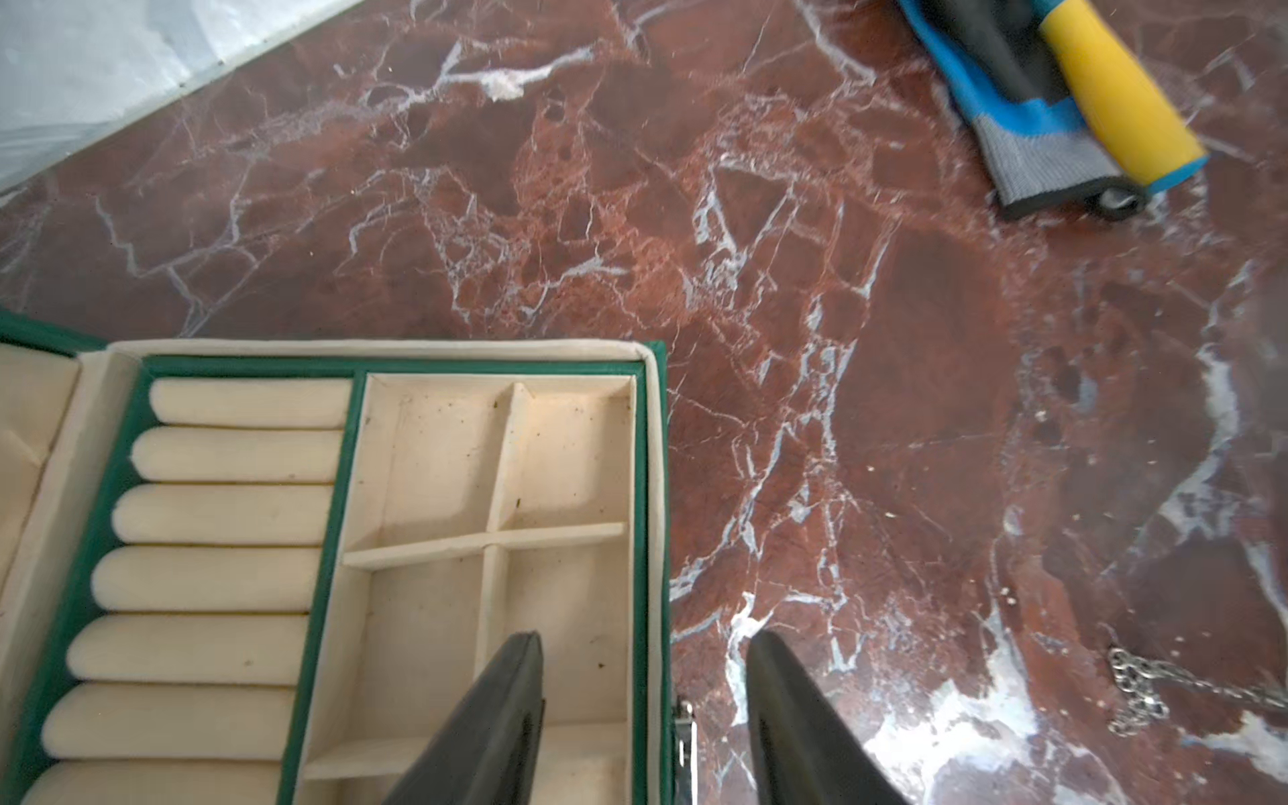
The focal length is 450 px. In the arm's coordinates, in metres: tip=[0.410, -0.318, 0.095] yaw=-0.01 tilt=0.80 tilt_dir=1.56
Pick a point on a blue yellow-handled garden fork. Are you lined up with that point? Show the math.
Blue yellow-handled garden fork: at (1115, 105)
Going straight down, the gripper lands at: (641, 638)
Offset right in the image ≈ 0.233 m
Offset up in the image ≈ 0.217 m
Image right, in the arm's axes = (cos(yaw), sin(yaw)) = (cos(-0.01), sin(-0.01)) = (1.000, -0.010)
Image up, in the arm's axes = (-sin(yaw), cos(yaw)) = (0.010, 1.000)
Move = offset right · image right + offset up · image up = 0.233 · (1.000, -0.010) + 0.217 · (0.010, 1.000) = (0.235, 0.215) m
Target = tip + move = (0.410, -0.318) + (0.235, 0.215) = (0.645, -0.103) m
Distance to move = √(0.235² + 0.215²) = 0.319 m
Lined up (within 0.02 m)? 0.319 ≥ 0.02, so no
